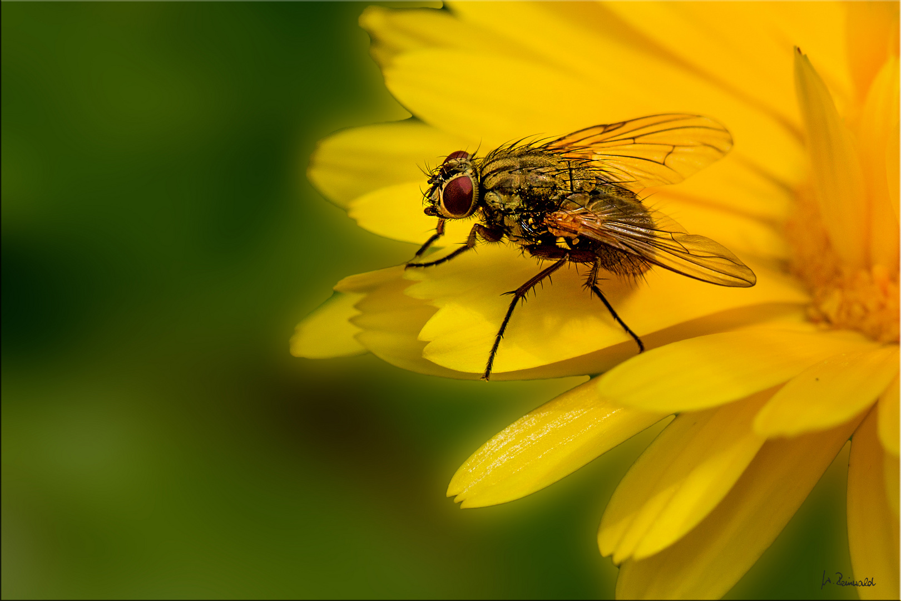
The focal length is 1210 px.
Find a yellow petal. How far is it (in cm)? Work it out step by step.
Position in the image: (562, 307)
Edges: (411, 294), (806, 296)
Apparent span = √((806 - 411)² + (296 - 294)²) = 395 px
Real span ≈ 1.1 cm
Depth = focal length × real span / apparent span = 1210 × 1.1 / 395 = 3.4 cm
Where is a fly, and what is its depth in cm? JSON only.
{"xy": [588, 203], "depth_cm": 3.6}
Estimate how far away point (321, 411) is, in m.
0.04
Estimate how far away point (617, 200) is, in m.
0.04
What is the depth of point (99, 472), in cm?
4.0
